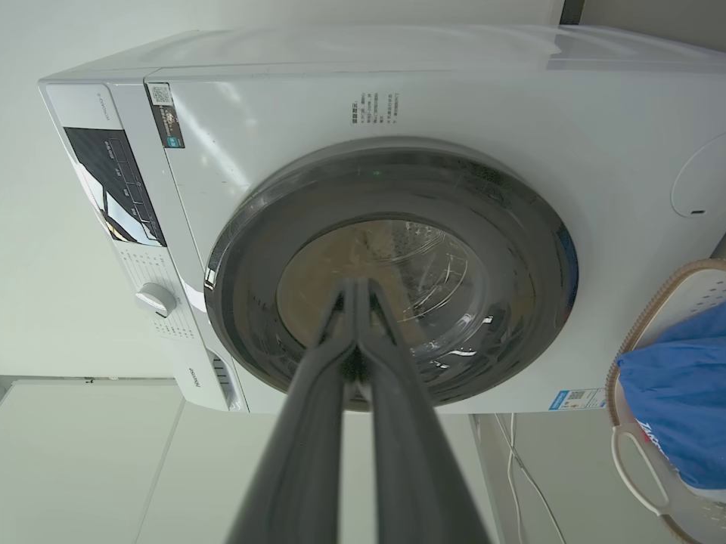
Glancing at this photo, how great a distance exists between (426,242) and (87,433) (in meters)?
1.609

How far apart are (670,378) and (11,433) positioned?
6.777 feet

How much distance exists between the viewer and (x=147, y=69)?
0.371m

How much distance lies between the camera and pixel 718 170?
0.430 m

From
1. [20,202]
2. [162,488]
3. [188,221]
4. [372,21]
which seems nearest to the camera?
[188,221]

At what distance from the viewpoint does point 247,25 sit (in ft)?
2.684

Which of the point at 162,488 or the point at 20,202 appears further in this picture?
the point at 162,488

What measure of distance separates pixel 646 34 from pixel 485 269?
558 millimetres

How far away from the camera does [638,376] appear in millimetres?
490

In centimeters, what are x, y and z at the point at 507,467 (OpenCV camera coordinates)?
(50.3, 68.4, 131.6)

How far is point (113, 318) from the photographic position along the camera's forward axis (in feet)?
4.421

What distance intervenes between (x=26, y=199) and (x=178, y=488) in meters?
1.042

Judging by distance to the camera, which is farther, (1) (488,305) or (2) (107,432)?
(2) (107,432)

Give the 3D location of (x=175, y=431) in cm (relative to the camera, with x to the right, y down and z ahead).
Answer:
(-72.3, 61.4, 140.9)

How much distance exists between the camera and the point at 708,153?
1.360 feet

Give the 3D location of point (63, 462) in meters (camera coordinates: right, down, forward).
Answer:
(-1.099, 0.703, 1.309)

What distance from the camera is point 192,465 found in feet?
4.297

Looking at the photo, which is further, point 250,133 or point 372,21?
point 372,21

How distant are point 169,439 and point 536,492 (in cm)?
127.8

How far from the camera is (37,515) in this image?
116.7 cm

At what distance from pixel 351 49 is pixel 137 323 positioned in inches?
51.19

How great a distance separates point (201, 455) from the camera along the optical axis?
1.340 m

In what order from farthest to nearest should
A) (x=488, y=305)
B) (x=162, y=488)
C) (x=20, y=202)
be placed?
1. (x=162, y=488)
2. (x=20, y=202)
3. (x=488, y=305)
